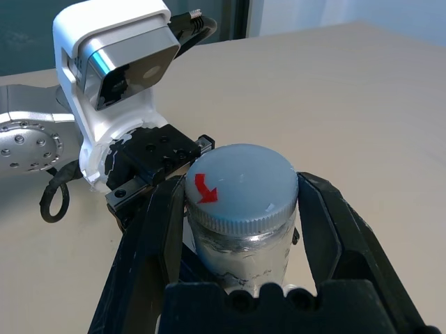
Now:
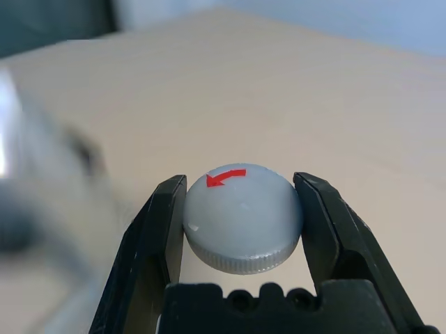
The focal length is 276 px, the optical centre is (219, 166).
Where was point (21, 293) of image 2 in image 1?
hidden
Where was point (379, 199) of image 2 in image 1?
out of view
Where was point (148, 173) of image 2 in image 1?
hidden
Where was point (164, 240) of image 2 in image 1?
on the gripper
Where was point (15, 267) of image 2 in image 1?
hidden
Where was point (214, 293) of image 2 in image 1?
on the gripper
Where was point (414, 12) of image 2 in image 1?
out of view
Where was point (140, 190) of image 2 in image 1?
hidden
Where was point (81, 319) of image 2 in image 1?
hidden
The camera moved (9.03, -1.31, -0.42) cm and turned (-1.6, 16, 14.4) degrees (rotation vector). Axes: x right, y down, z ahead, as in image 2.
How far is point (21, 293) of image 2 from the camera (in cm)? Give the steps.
In image 1: hidden, so can't triangulate
Depth by eye ~ 25.4 cm
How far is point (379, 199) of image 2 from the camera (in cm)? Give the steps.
In image 1: out of view, so can't triangulate
Depth by eye ~ 31.8 cm
